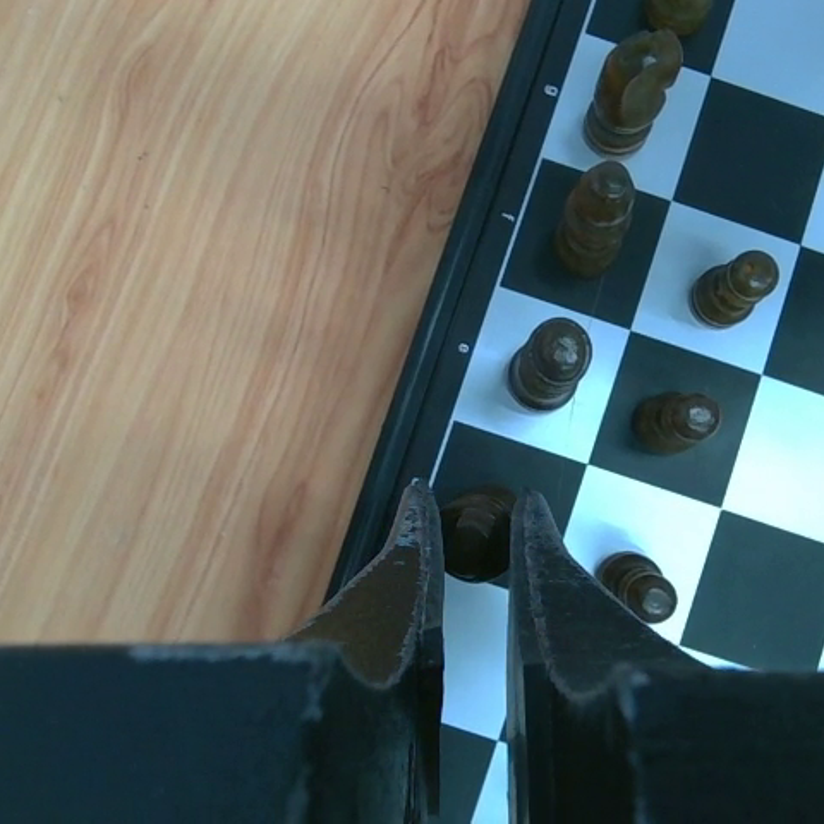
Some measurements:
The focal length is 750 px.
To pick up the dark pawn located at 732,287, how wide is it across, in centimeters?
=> Around 1.3 centimeters
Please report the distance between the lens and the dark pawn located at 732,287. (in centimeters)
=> Around 16.7 centimeters
